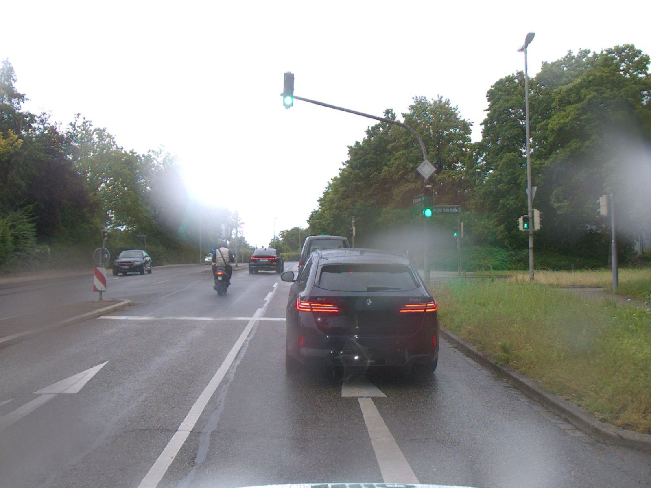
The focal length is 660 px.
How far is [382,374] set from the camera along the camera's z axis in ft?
23.4

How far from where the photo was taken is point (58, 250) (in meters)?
38.8

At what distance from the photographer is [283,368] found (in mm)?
7125

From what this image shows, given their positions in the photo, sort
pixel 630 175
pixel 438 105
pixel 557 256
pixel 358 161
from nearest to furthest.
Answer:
pixel 630 175
pixel 557 256
pixel 438 105
pixel 358 161

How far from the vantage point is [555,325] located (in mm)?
9276

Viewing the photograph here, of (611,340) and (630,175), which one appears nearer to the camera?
(611,340)

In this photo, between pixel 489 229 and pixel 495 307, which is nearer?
pixel 495 307

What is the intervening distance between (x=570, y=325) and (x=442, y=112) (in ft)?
167

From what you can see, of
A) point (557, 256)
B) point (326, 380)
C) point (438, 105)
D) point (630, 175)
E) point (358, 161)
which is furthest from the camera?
point (358, 161)

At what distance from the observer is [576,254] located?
1894 inches

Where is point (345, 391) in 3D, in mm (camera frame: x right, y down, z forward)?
(213, 1513, 7097)

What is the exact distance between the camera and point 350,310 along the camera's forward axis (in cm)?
722

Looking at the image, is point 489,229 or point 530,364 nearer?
point 530,364

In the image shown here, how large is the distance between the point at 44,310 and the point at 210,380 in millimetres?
8754

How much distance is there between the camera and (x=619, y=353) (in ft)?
23.0

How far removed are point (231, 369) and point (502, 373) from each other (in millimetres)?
3458

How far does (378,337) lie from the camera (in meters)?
7.18

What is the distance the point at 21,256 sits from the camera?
33844mm

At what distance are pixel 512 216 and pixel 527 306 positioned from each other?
37737 mm

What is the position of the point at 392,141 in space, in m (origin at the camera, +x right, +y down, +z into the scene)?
(6.64, -9.68, 65.18)

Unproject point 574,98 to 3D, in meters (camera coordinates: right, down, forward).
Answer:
(16.14, -9.00, 42.48)

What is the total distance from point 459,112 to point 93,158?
39.6 meters

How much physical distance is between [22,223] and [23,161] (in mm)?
3096
